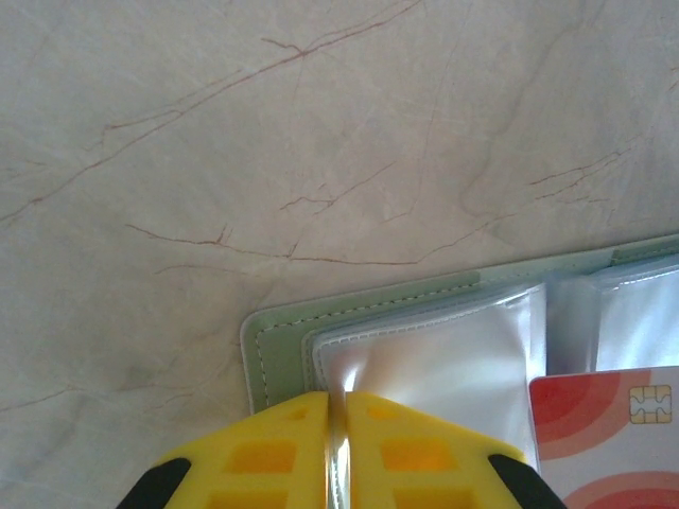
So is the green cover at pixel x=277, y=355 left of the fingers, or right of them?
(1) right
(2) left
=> 2
